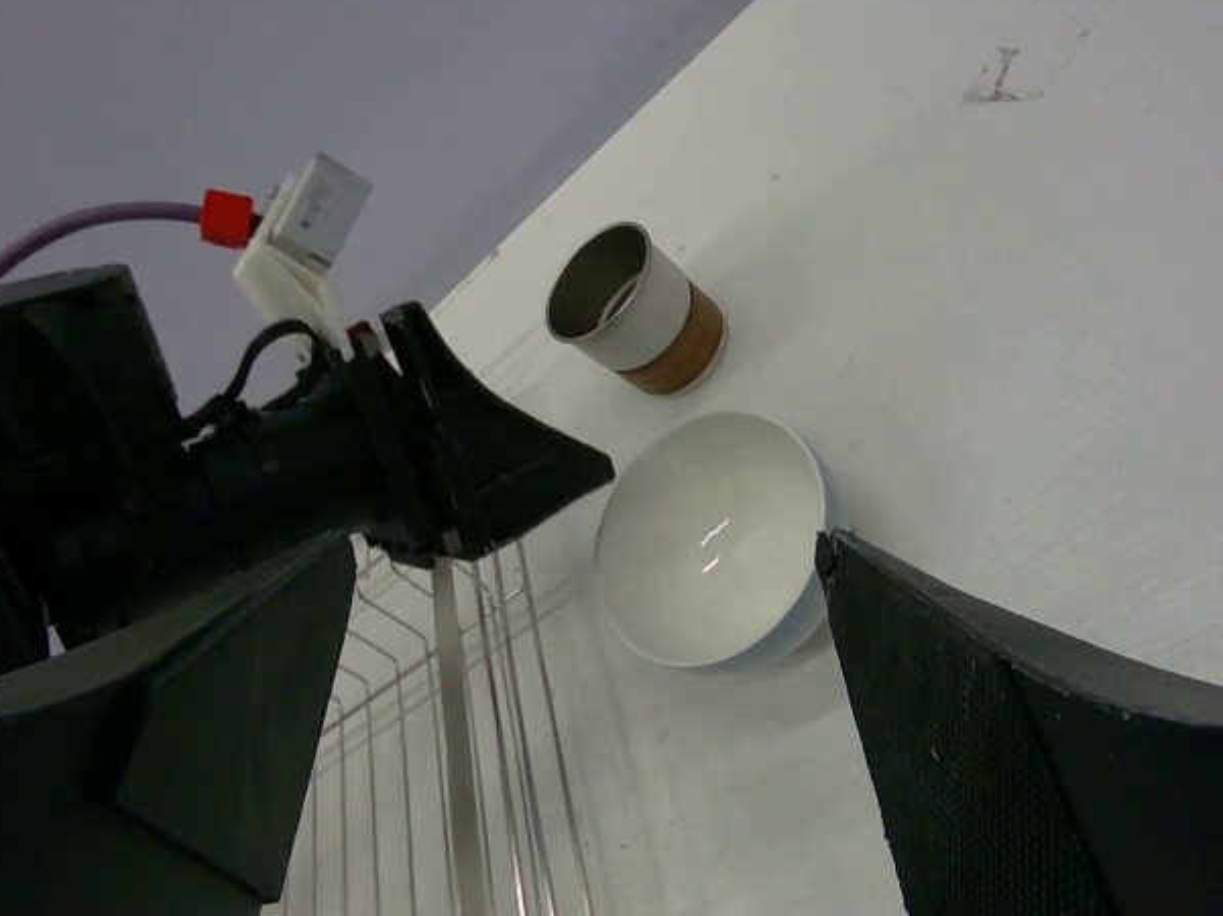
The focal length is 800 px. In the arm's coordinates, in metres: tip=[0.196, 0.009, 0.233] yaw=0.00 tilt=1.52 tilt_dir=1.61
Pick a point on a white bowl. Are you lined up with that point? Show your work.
White bowl: at (715, 518)
Where the gripper would land if lowered straight down: (1008, 760)
Error right in the picture ≈ -0.097 m
Error up in the picture ≈ 0.129 m
Picture right, in the arm's axes = (cos(yaw), sin(yaw)) = (cos(0.00), sin(0.00)) = (1.000, 0.000)
Picture up, in the arm's axes = (-sin(yaw), cos(yaw)) = (0.000, 1.000)
Move = error right × picture right + error up × picture up = -0.097 × (1.000, 0.000) + 0.129 × (0.000, 1.000) = (-0.097, 0.129) m
Goal = tip + move = (0.196, 0.009) + (-0.097, 0.129) = (0.099, 0.138) m
Distance to move = √((-0.097)² + 0.129²) = 0.161 m
Lined up (within 0.02 m)? 0.161 ≥ 0.02, so no
